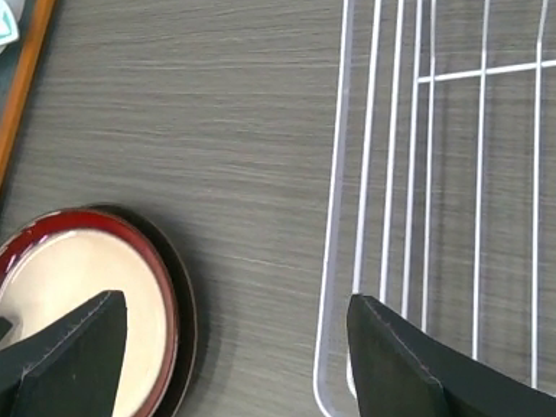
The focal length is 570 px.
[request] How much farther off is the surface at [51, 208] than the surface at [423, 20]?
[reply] The distance from the camera to the surface at [51, 208] minus the distance to the surface at [423, 20] comes out to 13.5 cm.
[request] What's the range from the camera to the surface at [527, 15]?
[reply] The surface at [527, 15] lies at roughly 37.7 cm from the camera.
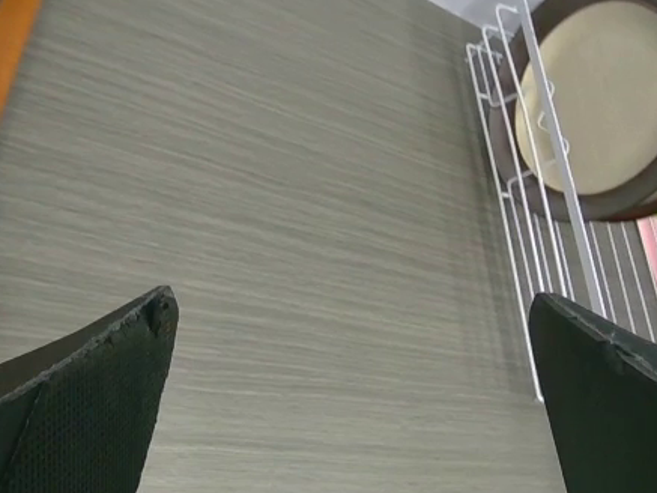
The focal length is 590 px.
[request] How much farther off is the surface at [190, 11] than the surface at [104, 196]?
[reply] The distance from the camera to the surface at [190, 11] minus the distance to the surface at [104, 196] comes out to 7.7 cm.
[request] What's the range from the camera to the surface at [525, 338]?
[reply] The surface at [525, 338] lies at roughly 53.9 cm from the camera.
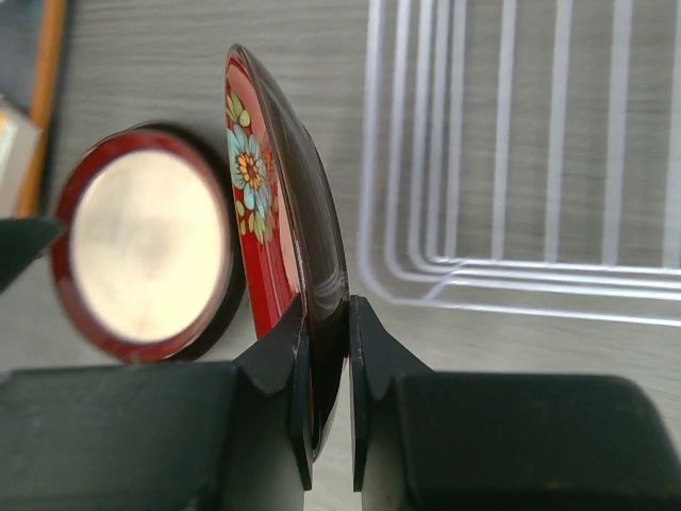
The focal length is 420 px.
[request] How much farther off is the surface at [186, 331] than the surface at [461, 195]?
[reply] The distance from the camera to the surface at [186, 331] minus the distance to the surface at [461, 195] comes out to 5.6 cm.
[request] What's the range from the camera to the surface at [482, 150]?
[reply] The surface at [482, 150] lies at roughly 28.4 cm from the camera.
